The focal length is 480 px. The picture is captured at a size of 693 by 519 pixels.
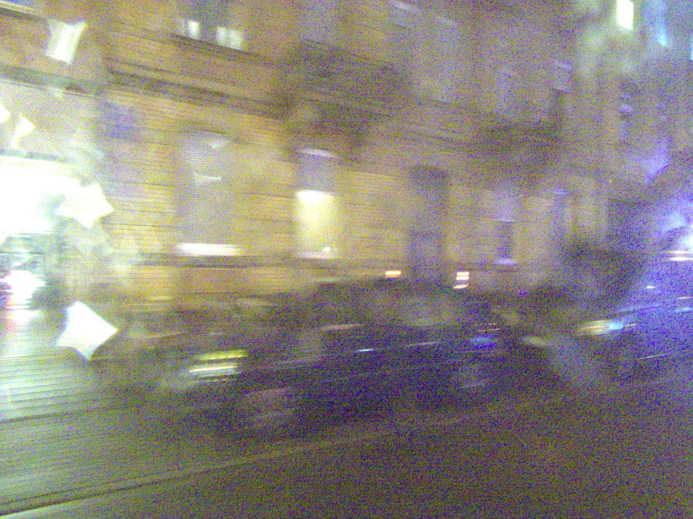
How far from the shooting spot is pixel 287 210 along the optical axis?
931cm

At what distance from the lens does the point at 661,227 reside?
17.0 m

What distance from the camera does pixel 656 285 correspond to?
286 inches

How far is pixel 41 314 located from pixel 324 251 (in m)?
8.75

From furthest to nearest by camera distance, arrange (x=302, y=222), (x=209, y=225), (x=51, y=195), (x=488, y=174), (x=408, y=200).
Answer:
(x=51, y=195)
(x=488, y=174)
(x=408, y=200)
(x=302, y=222)
(x=209, y=225)

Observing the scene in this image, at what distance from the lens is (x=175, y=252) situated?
813 centimetres

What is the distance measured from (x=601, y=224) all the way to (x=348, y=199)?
9.04 m

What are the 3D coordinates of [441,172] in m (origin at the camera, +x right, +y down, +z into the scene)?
(2.28, -2.03, 11.57)

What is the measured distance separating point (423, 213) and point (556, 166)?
3.64 metres

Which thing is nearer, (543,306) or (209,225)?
(543,306)

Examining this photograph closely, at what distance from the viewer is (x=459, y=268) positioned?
1163cm

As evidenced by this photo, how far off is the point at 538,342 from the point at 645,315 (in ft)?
5.39

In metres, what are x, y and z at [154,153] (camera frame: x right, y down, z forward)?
(-3.24, -1.72, 8.05)

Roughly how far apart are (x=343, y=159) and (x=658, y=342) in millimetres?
6425

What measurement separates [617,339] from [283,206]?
6.04 m

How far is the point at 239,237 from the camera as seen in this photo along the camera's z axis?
8903mm

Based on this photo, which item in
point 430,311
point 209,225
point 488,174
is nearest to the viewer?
point 430,311

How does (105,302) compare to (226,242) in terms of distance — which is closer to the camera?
(105,302)

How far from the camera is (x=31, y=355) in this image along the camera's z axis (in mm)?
7085

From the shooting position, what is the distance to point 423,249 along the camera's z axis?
1219 cm

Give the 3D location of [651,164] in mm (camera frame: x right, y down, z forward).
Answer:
(10354, -3112, 16293)

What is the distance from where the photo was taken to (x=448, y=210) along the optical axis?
11.5 meters
